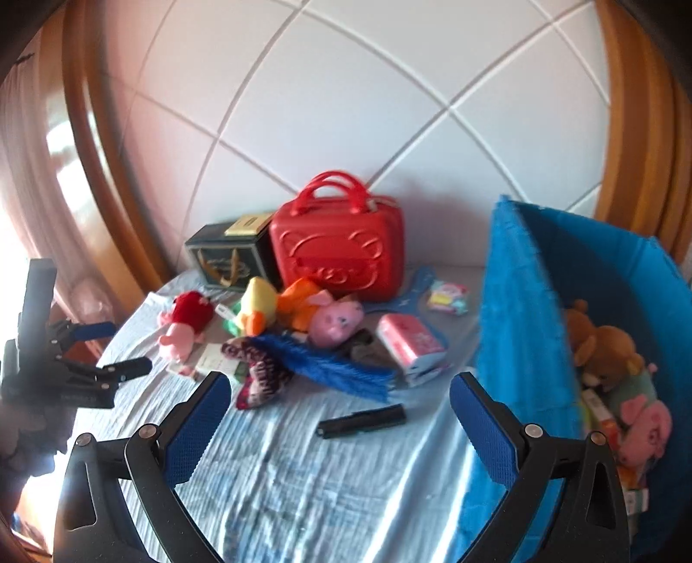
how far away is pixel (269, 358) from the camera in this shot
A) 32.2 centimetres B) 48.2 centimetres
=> B
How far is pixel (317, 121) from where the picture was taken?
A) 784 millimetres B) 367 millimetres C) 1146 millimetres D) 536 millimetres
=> D
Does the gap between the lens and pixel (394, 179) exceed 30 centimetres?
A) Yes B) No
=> A
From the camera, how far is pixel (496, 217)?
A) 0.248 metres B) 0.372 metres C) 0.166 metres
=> B
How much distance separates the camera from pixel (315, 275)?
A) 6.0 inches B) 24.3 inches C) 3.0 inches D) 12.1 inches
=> B
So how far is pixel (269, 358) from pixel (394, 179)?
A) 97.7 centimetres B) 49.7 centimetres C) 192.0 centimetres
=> B
